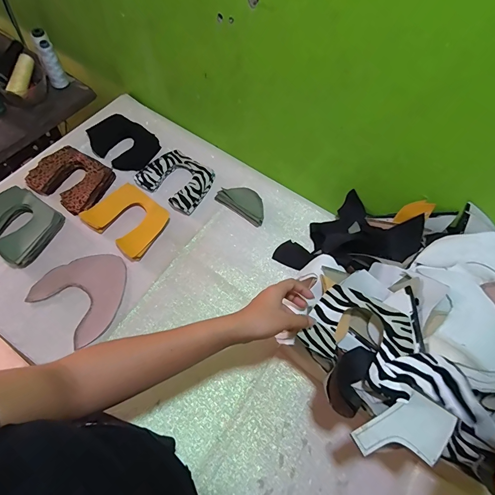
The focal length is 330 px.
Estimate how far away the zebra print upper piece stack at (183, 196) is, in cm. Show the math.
Edges: (149, 162), (203, 198)
Actual size ≈ 14.7 cm
Size in pixels = sqrt((203 - 149)^2 + (198 - 162)^2) = 65 px
Depth = focal length * actual size / size in pixels = 330 * 14.7 / 65 = 74.6 cm
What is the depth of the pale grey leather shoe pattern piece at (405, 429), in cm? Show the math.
Edges: (364, 456), (439, 406)
Actual size ≈ 10.7 cm
Size in pixels = sqrt((439 - 364)^2 + (456 - 406)^2) = 90 px
Depth = focal length * actual size / size in pixels = 330 * 10.7 / 90 = 39.2 cm
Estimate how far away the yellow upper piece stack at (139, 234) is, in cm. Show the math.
Edges: (80, 213), (139, 260)
Actual size ≈ 15.5 cm
Size in pixels = sqrt((139 - 80)^2 + (260 - 213)^2) = 75 px
Depth = focal length * actual size / size in pixels = 330 * 15.5 / 75 = 68.2 cm
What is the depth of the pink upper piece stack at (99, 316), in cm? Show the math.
Edges: (25, 300), (125, 263)
Actual size ≈ 20.1 cm
Size in pixels = sqrt((125 - 25)^2 + (300 - 263)^2) = 107 px
Depth = focal length * actual size / size in pixels = 330 * 20.1 / 107 = 62.0 cm
